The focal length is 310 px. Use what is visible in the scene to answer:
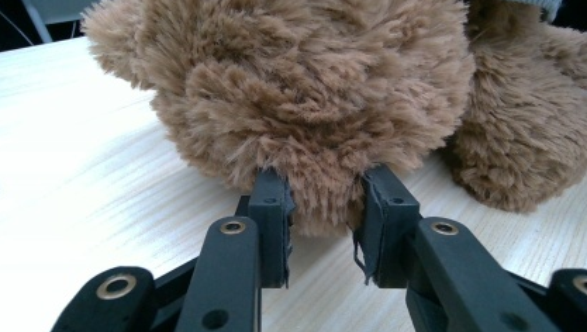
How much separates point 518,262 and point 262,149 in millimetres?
136

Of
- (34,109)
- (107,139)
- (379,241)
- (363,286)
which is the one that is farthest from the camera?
(34,109)

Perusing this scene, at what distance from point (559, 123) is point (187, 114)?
15.9 cm

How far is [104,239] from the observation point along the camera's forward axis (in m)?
0.144

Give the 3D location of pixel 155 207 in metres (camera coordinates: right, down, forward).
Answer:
(-0.073, 0.022, 0.160)

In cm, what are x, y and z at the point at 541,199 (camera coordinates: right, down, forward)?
(12.6, 1.7, 15.3)

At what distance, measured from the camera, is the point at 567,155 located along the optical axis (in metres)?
0.136

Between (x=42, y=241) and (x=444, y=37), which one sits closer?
(x=444, y=37)

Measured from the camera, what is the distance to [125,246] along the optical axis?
14.2 cm

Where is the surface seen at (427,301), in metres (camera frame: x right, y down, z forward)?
(0.030, 0.031, 0.069)

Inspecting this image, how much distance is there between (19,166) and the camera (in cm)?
18.0

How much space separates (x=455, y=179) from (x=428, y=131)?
0.346ft

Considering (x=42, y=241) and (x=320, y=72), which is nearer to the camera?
(x=320, y=72)

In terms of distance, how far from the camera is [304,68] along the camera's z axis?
82 mm

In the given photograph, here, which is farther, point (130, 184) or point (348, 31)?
point (130, 184)

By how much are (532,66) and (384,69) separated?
0.353 feet

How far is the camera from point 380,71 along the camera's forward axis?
0.280ft

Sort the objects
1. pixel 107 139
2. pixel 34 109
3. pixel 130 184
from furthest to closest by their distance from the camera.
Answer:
pixel 34 109 → pixel 107 139 → pixel 130 184

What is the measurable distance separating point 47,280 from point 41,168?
3.27 inches

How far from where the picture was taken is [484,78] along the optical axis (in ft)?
0.478

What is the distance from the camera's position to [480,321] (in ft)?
0.152

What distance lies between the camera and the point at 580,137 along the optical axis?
13.7cm

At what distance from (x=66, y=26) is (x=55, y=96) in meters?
1.745
